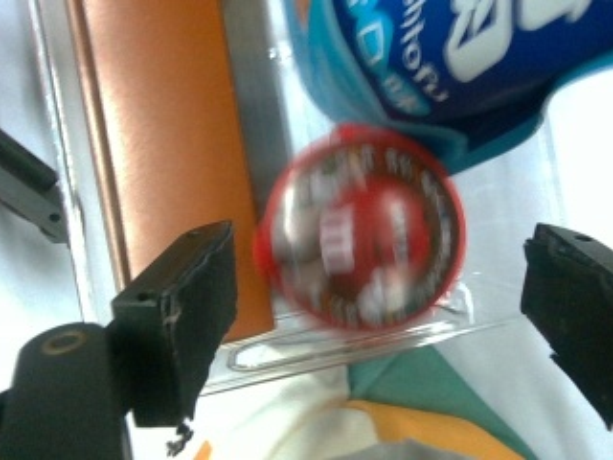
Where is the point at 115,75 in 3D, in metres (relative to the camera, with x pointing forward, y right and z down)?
(0.139, -0.061, -0.050)

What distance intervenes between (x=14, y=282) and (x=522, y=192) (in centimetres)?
25.2

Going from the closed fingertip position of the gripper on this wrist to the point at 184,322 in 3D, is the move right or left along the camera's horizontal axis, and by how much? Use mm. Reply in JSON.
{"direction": "left", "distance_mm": 38}

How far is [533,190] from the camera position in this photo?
218 mm

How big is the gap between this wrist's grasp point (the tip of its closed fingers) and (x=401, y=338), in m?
0.103

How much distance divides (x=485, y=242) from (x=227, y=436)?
15.7 cm

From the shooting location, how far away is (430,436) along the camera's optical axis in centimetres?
16.2

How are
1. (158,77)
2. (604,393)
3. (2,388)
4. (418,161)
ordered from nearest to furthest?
(604,393) < (418,161) < (158,77) < (2,388)

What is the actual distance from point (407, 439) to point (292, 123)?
148 millimetres

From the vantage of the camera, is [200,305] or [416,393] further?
[416,393]

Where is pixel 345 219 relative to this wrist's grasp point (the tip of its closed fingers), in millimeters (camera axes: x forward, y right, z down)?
(-23, -9, -9)

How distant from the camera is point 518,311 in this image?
21.7cm

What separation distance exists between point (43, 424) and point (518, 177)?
0.747 ft

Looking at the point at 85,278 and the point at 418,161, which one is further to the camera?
the point at 85,278

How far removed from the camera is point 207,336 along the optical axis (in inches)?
3.24

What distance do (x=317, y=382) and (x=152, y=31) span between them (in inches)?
5.82

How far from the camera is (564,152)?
0.220m

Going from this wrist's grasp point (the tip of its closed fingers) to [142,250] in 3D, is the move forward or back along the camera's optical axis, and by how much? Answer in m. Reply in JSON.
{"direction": "forward", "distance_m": 0.028}

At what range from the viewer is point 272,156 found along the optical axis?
20.4 centimetres

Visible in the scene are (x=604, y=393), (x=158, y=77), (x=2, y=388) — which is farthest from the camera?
(x=2, y=388)

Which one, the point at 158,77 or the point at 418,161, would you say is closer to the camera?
the point at 418,161

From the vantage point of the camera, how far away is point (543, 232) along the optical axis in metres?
0.089

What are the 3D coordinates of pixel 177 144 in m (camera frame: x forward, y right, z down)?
(0.141, -0.042, -0.028)

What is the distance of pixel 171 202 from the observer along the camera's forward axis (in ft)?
0.462

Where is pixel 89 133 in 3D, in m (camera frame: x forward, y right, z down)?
(0.141, -0.070, -0.032)

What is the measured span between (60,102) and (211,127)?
9.7cm

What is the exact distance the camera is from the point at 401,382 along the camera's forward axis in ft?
0.632
